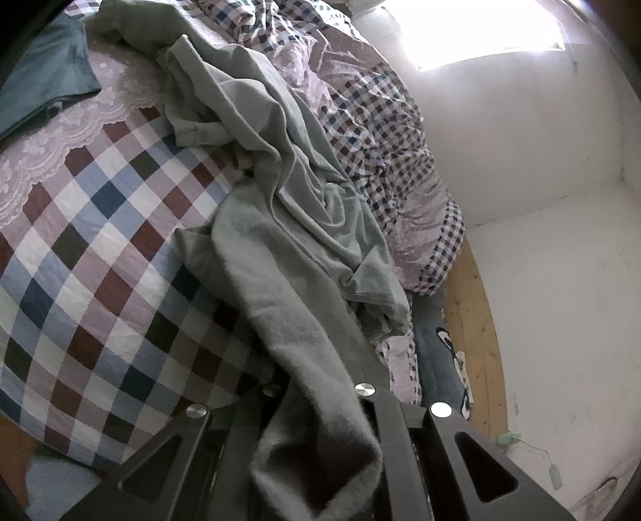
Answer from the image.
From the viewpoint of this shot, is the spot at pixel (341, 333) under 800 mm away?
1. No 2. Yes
2
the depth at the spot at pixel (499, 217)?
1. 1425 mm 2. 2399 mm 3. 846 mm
1
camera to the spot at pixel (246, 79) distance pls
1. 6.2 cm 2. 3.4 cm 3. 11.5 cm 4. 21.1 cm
4
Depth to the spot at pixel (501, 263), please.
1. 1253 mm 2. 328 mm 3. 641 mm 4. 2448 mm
1
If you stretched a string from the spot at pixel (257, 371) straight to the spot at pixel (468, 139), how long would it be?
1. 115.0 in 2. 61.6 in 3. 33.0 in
2
